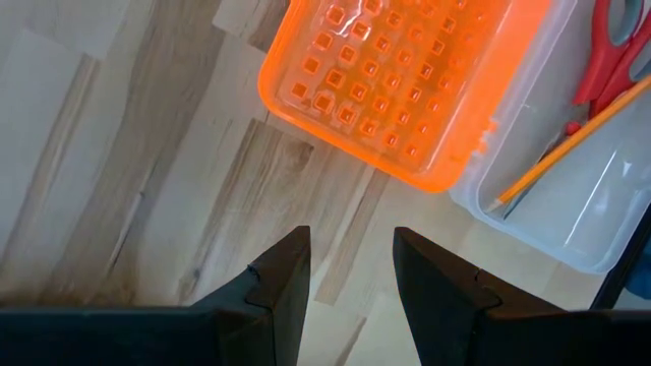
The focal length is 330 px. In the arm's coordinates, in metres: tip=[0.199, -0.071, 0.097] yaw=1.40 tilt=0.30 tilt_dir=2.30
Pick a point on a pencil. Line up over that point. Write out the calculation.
Pencil: pixel (593, 125)
Going straight down, the gripper lands at: (312, 196)
Gap right in the picture: about 0.203 m
Gap up in the picture: about 0.047 m
Picture right, in the arm's axes = (cos(yaw), sin(yaw)) = (cos(1.40), sin(1.40)) = (0.170, 0.985)
Picture up, in the arm's axes = (-sin(yaw), cos(yaw)) = (-0.985, 0.170)
Move = gap right * picture right + gap up * picture up = 0.203 * (0.170, 0.985) + 0.047 * (-0.985, 0.170) = (-0.012, 0.208) m
Target = tip + move = (0.199, -0.071) + (-0.012, 0.208) = (0.187, 0.137) m
Length of the move = sqrt((-0.012)^2 + 0.208^2) = 0.208 m
Lined up already (within 0.02 m)? 0.208 >= 0.02, so no
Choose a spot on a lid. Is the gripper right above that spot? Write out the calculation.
Lid: pixel (388, 72)
Going straight down, the gripper lands at: (312, 196)
Gap right in the picture: about 0.049 m
Gap up in the picture: about 0.081 m
Picture right, in the arm's axes = (cos(yaw), sin(yaw)) = (cos(1.40), sin(1.40)) = (0.170, 0.985)
Picture up, in the arm's axes = (-sin(yaw), cos(yaw)) = (-0.985, 0.170)
Move = gap right * picture right + gap up * picture up = 0.049 * (0.170, 0.985) + 0.081 * (-0.985, 0.170) = (-0.071, 0.062) m
Target = tip + move = (0.199, -0.071) + (-0.071, 0.062) = (0.128, -0.009) m
Length of the move = sqrt((-0.071)^2 + 0.062^2) = 0.094 m
Lined up (within 0.02 m)? 0.094 >= 0.02, so no
